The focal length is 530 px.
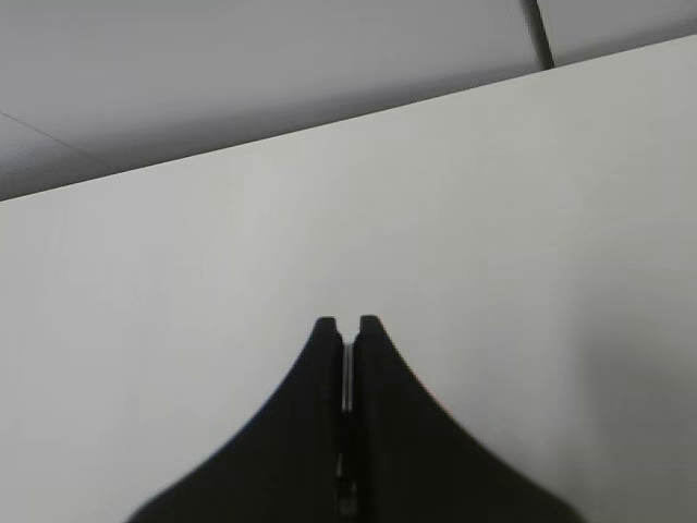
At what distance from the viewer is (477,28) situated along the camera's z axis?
0.292 meters

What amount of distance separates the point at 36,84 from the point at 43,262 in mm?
138

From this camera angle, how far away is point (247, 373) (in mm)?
311

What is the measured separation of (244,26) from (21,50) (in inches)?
6.15

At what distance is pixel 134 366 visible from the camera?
0.353m

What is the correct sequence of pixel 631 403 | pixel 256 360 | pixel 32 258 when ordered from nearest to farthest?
pixel 631 403, pixel 256 360, pixel 32 258

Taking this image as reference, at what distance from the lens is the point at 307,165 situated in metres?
0.339

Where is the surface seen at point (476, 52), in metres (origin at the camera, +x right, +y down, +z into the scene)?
(0.072, -0.108, 0.308)

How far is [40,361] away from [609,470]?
0.377 m

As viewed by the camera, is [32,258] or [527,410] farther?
[32,258]

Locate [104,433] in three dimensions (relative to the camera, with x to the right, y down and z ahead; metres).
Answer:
(-0.159, 0.124, 0.347)

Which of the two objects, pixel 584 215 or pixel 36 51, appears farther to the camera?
pixel 36 51

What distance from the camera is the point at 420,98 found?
1.161 ft

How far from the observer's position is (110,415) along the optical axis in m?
0.349

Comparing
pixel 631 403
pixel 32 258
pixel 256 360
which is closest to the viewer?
pixel 631 403

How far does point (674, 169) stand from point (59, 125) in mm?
431

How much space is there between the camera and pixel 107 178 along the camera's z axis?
42.6 centimetres

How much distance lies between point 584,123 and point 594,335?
0.340ft

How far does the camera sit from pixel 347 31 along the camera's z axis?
303 mm

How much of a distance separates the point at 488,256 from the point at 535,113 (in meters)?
0.079

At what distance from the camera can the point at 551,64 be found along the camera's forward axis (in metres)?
0.302

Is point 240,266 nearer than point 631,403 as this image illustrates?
No

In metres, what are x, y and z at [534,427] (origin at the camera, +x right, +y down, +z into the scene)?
(0.080, 0.081, 0.234)
